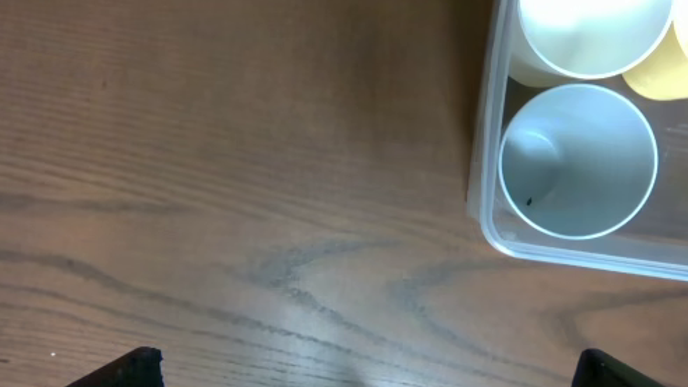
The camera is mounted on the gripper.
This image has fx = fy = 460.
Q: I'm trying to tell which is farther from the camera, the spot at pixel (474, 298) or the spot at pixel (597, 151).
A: The spot at pixel (474, 298)
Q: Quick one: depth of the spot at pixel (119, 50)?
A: About 0.321 m
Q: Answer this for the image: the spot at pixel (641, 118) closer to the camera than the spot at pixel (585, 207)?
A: Yes
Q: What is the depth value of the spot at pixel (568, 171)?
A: About 0.289 m
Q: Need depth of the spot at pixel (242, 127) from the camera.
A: About 0.316 m
